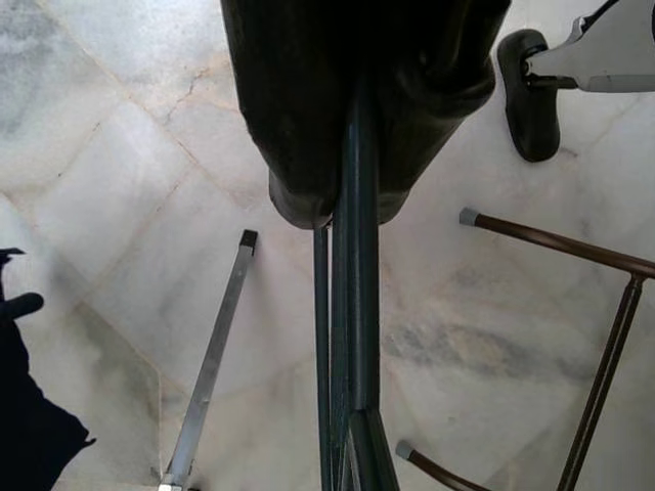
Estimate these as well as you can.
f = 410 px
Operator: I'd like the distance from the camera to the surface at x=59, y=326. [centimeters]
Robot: About 64.6 centimeters.
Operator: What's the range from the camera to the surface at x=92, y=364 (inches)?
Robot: The camera is 25.8 inches from the surface at x=92, y=364.
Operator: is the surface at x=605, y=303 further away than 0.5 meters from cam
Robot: Yes.
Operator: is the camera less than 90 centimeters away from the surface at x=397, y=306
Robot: Yes.
